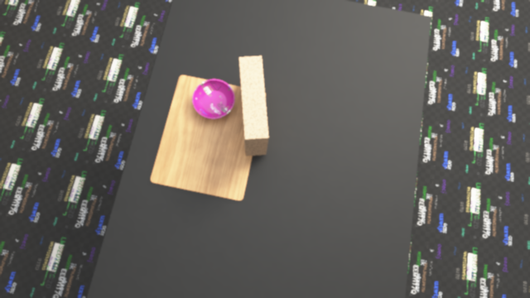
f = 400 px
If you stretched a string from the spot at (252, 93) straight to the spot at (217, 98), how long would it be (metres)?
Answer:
Approx. 0.18 m
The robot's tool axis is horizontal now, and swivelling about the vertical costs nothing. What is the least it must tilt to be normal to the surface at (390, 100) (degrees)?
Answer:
Approx. 90°
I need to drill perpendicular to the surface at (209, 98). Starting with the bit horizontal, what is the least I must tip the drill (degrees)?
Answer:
Approx. 90°
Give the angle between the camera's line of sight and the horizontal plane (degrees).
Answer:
Approx. 75°
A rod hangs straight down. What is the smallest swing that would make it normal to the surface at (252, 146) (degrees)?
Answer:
Approx. 90°
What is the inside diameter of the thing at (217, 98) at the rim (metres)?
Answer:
Approx. 0.10 m
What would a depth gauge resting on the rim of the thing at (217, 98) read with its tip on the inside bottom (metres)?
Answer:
Approx. 0.02 m
